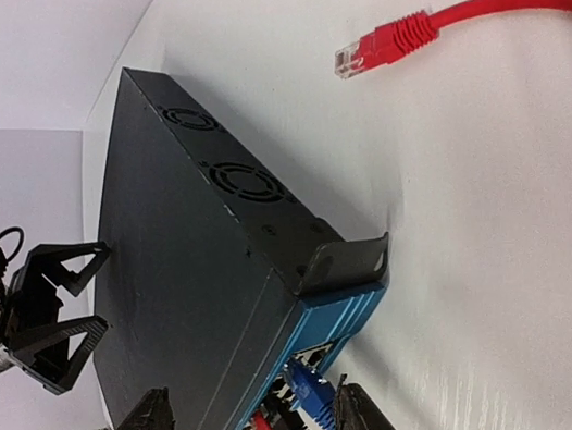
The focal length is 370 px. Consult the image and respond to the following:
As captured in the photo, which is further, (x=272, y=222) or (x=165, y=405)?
(x=272, y=222)

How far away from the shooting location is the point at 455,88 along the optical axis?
0.380 ft

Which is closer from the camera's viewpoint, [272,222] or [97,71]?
[272,222]

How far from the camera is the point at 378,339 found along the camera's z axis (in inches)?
5.67

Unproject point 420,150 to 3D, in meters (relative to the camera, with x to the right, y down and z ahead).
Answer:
(0.049, -0.023, 0.129)

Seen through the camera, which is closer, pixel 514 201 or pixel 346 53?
pixel 514 201

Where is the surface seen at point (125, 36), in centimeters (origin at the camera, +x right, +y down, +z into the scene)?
(-21.7, -24.8, 44.2)

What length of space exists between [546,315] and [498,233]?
3.0cm

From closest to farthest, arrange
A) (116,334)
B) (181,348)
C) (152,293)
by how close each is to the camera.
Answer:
(181,348), (152,293), (116,334)

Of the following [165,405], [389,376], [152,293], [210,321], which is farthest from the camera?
[152,293]

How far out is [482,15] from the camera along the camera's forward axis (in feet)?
0.34

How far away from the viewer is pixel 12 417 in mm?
606

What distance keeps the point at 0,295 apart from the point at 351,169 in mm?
301

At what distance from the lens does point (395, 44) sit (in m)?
0.12

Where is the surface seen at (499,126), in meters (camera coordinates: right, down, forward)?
(0.069, -0.028, 0.104)

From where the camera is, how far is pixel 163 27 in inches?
13.29

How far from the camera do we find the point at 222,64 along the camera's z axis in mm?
241

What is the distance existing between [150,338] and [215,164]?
14.0 cm

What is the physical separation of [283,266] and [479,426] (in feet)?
0.30

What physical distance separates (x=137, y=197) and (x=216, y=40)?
0.13 m

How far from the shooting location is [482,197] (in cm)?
11.1

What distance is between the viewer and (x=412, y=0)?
12.5 cm

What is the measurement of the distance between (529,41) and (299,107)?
0.11m
